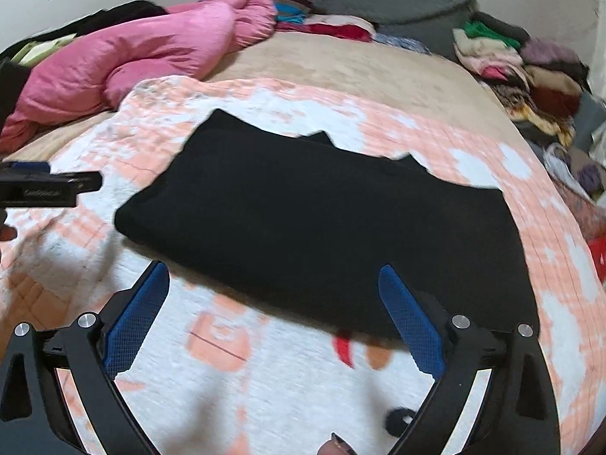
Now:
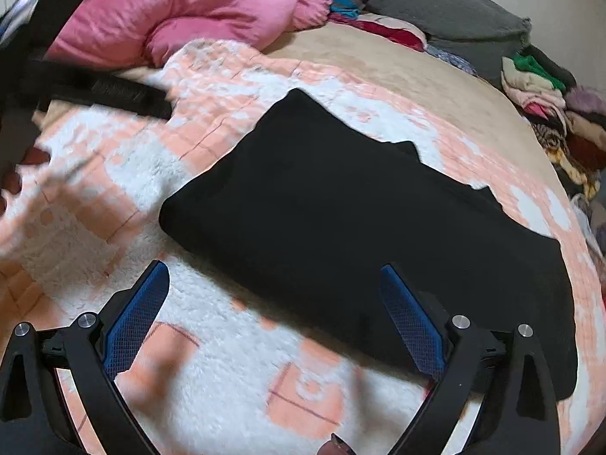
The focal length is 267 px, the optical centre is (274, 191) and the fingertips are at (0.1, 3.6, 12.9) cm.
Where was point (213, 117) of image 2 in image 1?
[156, 146]
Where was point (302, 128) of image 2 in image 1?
[224, 140]
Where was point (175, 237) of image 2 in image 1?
[130, 237]
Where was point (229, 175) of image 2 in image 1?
[161, 186]
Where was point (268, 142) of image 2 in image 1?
[191, 157]
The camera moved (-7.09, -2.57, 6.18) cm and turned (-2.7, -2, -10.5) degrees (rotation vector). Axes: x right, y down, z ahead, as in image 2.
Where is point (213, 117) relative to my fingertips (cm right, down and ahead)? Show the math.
Match in image 1: (156, 146)
Lens distortion: too large to triangulate
Estimated depth ≈ 29.2 cm
Right of the camera ≈ -7.0 cm
Down from the camera ≈ -8.5 cm
Offset = (right, down, depth) - fingertips = (-7.0, -8.5, 29.2) - (0.1, 3.6, 12.9) = (-7.1, -12.1, 16.3) cm
Between the fingers? no
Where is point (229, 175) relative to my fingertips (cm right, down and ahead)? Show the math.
Match in image 1: (161, 186)
Lens distortion: too large to triangulate
Estimated depth ≈ 20.6 cm
Right of the camera = (x - centre x) * depth / focal length = (229 - 274) * 20.6 / 267 = -3.5 cm
Down from the camera = (y - centre y) * depth / focal length = (175 - 191) * 20.6 / 267 = -1.2 cm
Offset = (right, down, depth) - fingertips = (-3.5, -1.2, 20.6) - (0.1, 3.6, 12.9) = (-3.6, -4.8, 7.7) cm
Between the fingers? no
